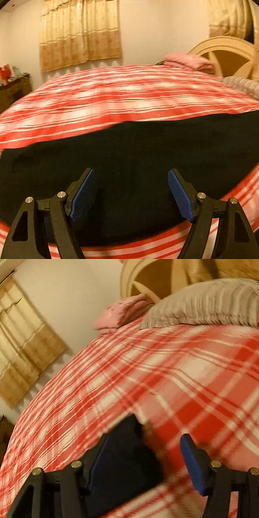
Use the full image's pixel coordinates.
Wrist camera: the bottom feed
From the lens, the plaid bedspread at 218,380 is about 17.2 centimetres away.
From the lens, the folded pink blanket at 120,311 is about 97.6 centimetres away.
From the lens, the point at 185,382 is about 21.7 centimetres away.
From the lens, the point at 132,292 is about 120.5 centimetres away.
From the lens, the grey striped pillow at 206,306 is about 33.8 centimetres away.
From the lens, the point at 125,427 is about 20.3 centimetres away.
